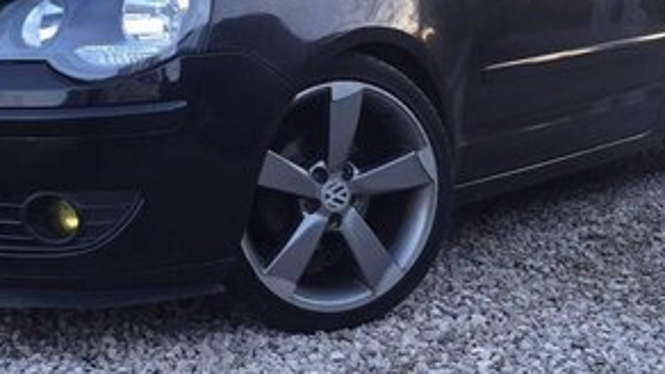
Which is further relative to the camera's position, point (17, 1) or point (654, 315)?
point (654, 315)

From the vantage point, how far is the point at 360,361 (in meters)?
3.38

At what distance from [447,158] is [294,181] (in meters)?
0.58

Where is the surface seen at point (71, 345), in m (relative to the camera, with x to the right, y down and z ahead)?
(-0.65, 0.39, 3.35)

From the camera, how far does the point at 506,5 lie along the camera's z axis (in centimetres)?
405

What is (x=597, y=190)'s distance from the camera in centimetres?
538

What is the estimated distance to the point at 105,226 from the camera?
10.2 ft

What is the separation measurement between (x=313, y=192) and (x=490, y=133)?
0.85 meters

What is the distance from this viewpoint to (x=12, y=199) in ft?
10.1

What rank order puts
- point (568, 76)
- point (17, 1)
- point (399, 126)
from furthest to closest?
point (568, 76) → point (399, 126) → point (17, 1)

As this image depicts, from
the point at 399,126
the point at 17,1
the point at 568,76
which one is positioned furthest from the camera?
the point at 568,76

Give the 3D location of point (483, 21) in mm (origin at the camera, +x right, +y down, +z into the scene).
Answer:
(439, -480, 3962)

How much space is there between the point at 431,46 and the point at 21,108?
1.24 meters

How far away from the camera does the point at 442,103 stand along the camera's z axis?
12.6ft

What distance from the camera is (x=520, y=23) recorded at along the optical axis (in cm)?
412

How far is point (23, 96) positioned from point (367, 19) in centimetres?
96

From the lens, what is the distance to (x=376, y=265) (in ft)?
11.8

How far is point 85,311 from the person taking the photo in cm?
356

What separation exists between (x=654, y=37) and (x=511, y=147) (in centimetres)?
101

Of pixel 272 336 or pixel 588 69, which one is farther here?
pixel 588 69

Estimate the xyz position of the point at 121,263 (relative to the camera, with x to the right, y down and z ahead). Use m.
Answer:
(-0.49, 0.18, 3.15)

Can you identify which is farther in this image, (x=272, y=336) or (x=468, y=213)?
(x=468, y=213)

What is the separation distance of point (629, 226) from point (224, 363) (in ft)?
6.61
